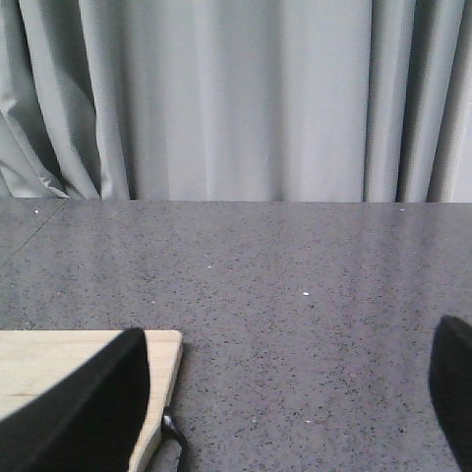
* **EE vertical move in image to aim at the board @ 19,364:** Down
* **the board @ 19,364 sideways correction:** 20.6 centimeters left
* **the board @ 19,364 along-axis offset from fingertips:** 21.4 centimeters
